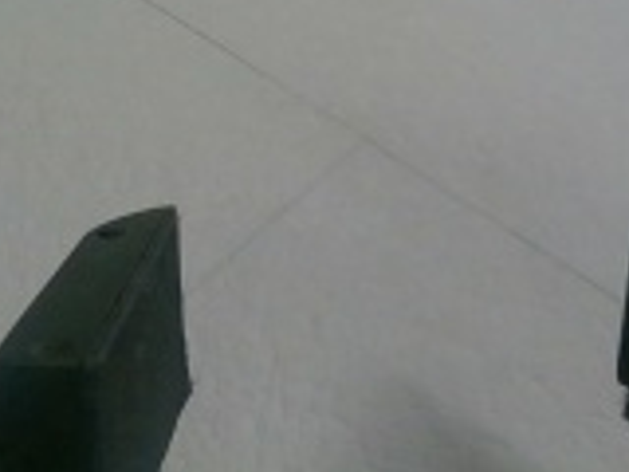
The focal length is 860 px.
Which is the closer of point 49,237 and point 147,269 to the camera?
point 147,269

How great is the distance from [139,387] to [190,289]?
71 millimetres

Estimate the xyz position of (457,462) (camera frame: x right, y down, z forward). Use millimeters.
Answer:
(22, 35, 134)

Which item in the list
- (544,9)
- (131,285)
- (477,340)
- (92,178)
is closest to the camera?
(131,285)

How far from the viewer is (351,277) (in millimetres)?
154

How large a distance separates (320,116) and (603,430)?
83 mm

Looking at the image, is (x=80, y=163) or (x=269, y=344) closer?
(x=269, y=344)

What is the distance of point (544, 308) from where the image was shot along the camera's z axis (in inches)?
5.90

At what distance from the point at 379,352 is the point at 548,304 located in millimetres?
31

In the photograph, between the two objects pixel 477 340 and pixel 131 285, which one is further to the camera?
pixel 477 340

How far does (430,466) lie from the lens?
0.13 meters

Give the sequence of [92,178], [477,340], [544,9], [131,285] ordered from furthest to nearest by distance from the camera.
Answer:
[544,9] > [92,178] > [477,340] > [131,285]

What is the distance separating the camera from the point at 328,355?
145 millimetres

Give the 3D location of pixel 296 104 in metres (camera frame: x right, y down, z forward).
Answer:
(-0.004, -0.028, 0.180)

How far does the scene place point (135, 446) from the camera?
0.263ft

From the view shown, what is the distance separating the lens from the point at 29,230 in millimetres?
161

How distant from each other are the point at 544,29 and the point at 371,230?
7.0 centimetres

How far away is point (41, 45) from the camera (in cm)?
19.2

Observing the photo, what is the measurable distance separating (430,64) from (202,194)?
2.33 inches

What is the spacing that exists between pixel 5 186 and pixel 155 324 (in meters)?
0.09

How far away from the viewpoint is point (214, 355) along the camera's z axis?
0.14 meters

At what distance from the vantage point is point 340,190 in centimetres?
16.6

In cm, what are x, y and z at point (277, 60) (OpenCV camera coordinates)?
(-0.8, -3.9, 18.8)
